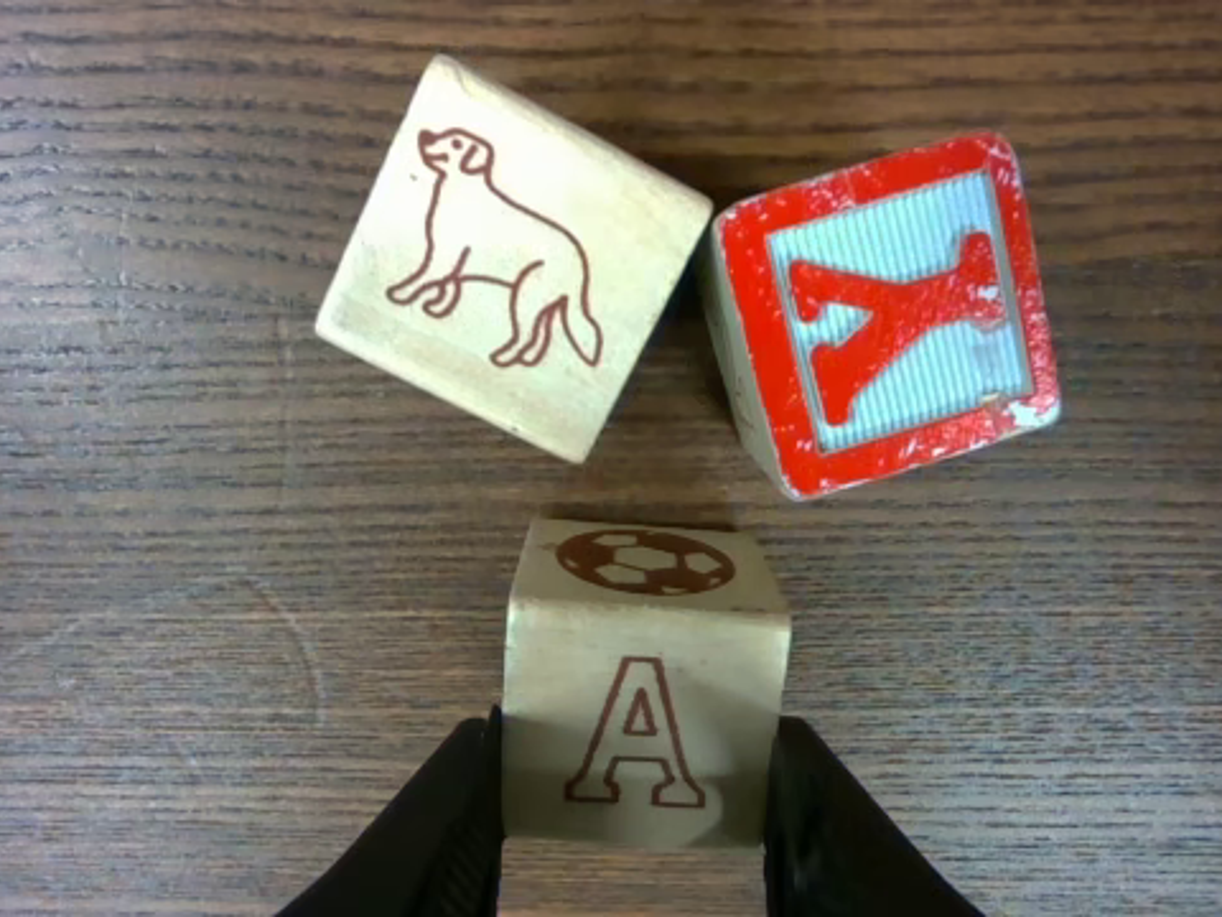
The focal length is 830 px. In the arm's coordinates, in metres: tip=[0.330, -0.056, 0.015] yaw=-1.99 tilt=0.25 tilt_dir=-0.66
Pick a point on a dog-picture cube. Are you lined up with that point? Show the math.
Dog-picture cube: at (523, 243)
Spot straight below the gripper: (634, 759)
Offset right in the picture ~ -0.011 m
Offset up in the picture ~ 0.057 m
Picture right, in the arm's axes = (cos(yaw), sin(yaw)) = (cos(-1.99), sin(-1.99)) = (-0.407, -0.913)
Picture up, in the arm's axes = (-sin(yaw), cos(yaw)) = (0.913, -0.407)
Move = offset right * picture right + offset up * picture up = -0.011 * (-0.407, -0.913) + 0.057 * (0.913, -0.407) = (0.057, -0.013) m
Target = tip + move = (0.330, -0.056) + (0.057, -0.013) = (0.387, -0.069) m
Distance to move = sqrt(0.057**2 + (-0.013)**2) = 0.058 m
Lined up (within 0.02 m)? 0.058 >= 0.02, so no
